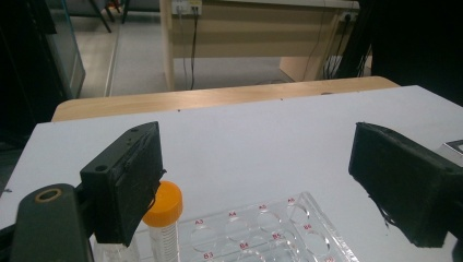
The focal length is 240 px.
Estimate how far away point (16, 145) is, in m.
1.136
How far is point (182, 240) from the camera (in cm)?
15.1
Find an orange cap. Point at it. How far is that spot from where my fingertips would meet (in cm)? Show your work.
Where the fingertips would meet: pixel (251, 146), depth ~ 11.4 cm
Orange cap: pixel (163, 214), depth ~ 11.3 cm
Forward = object depth - fingertip depth = 11.3 - 11.4 = -0.1 cm
Right of the fingertips ~ -4.2 cm
Down from the fingertips ~ 3.2 cm
Straight-line distance = sqrt(forward**2 + right**2 + down**2) = sqrt((-0.1)**2 + (-4.2)**2 + 3.2**2) = 5.3 cm
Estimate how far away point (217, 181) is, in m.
0.284
